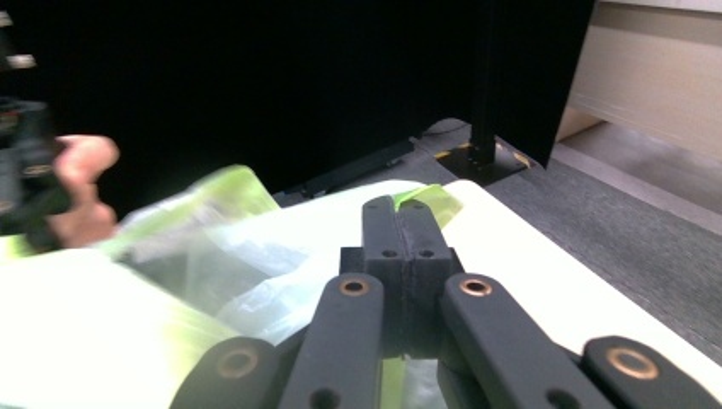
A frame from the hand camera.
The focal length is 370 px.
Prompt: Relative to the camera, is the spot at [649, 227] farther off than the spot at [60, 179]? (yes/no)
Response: yes

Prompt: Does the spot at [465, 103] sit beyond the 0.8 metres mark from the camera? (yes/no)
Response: yes

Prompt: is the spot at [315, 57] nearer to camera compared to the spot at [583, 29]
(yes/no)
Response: no

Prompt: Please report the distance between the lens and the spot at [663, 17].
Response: 1.19 metres

